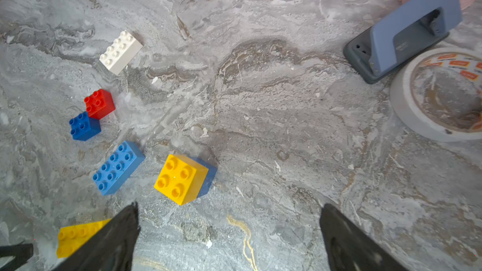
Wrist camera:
- So, the blue square brick at (125, 159) or the yellow lego brick at (181, 177), which would you say is farther from the gripper's fingertips?
- The blue square brick
- Getting the grey hole punch to the blue square brick at (125, 159) means moving it which way on screen, right or left?
- Left
- If the gripper has to avoid the grey hole punch, which way should it move vertically in the image, up or down?
- Down
